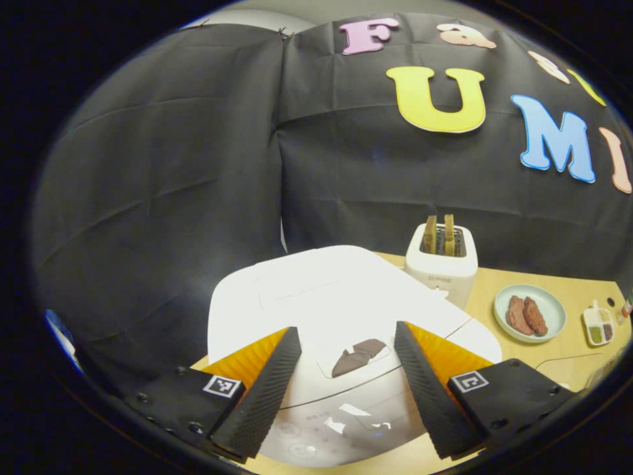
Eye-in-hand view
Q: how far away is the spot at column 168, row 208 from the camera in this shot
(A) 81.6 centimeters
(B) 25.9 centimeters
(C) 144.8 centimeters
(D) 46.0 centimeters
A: D
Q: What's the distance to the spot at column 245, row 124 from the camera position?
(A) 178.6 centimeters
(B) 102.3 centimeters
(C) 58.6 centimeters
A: C
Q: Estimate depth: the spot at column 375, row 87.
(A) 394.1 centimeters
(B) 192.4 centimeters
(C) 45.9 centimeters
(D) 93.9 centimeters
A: C
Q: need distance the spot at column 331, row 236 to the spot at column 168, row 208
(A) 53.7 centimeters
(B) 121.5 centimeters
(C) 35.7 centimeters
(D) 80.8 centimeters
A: A
